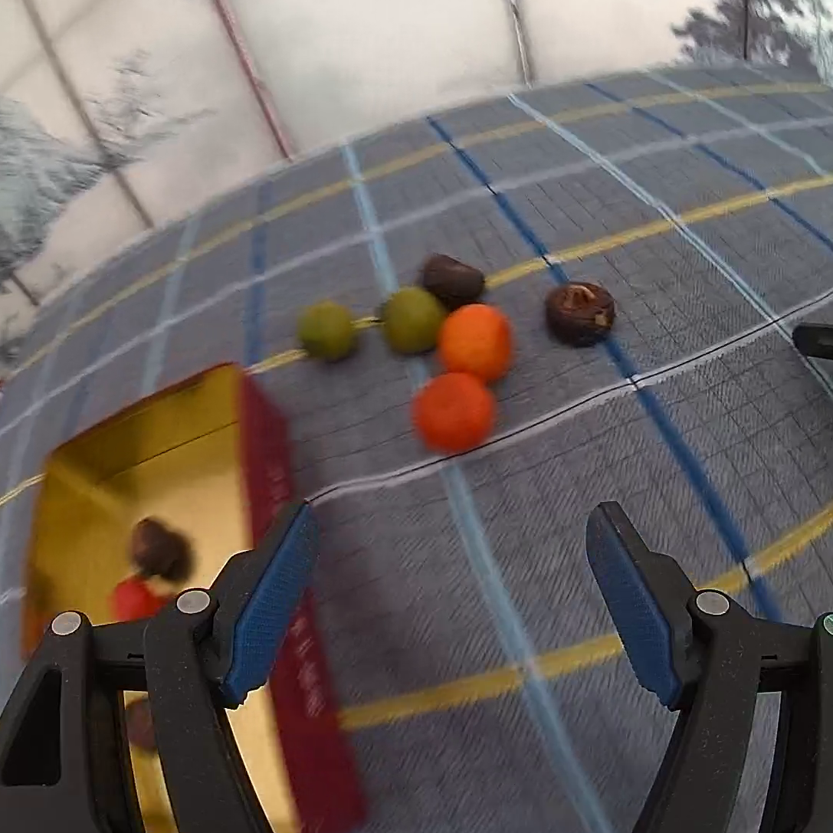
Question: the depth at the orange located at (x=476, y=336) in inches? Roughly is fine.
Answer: 9 in

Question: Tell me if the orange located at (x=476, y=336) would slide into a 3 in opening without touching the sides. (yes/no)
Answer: Yes

